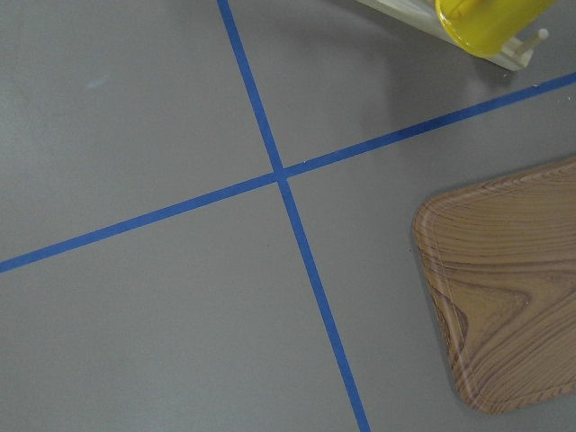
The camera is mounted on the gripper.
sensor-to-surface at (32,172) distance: 16.1 inches
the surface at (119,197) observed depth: 16.1 inches
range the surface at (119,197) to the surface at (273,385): 9.3 inches
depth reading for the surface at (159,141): 16.1 inches
